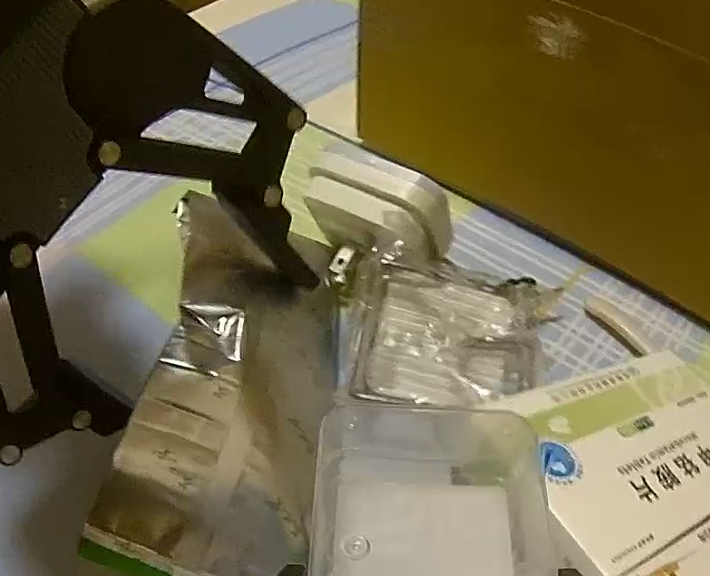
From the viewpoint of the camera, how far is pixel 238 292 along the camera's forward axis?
238mm

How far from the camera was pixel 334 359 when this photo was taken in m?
0.281

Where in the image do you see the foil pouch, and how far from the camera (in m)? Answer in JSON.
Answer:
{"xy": [216, 427], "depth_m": 0.206}

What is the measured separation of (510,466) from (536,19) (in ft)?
0.723

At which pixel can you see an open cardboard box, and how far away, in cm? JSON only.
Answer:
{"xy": [660, 156], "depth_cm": 27.9}

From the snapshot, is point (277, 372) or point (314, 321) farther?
point (314, 321)

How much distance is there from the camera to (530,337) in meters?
0.278

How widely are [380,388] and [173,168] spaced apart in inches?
4.48

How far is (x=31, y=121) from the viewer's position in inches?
7.20

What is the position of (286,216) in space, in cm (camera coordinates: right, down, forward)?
(-2.7, -2.9, 26.8)

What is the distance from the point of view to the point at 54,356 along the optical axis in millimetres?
208

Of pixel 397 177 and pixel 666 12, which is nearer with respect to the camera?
pixel 397 177

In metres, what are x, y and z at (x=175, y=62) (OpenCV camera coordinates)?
(-0.059, -0.075, 0.209)

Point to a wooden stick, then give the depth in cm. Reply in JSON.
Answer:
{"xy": [613, 328], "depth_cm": 31.1}

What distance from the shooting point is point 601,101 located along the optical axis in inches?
11.22

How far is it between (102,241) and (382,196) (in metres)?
0.159

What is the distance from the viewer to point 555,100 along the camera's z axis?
0.302 meters

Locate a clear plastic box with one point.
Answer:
(432,572)

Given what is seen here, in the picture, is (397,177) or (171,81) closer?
(171,81)

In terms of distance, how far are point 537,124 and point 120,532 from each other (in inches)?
10.11

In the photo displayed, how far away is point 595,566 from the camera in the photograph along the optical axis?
0.554 ft
